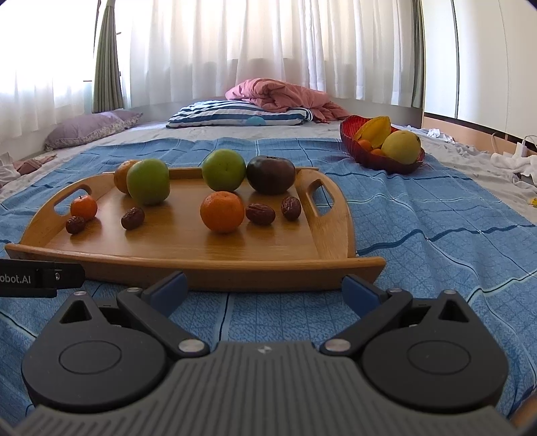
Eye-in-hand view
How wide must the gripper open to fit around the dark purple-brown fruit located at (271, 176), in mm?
62 millimeters

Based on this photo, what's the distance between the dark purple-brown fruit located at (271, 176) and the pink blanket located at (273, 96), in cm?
93.3 centimeters

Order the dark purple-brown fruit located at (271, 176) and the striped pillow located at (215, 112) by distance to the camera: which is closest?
the dark purple-brown fruit

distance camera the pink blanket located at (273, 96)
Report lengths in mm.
1090 millimeters

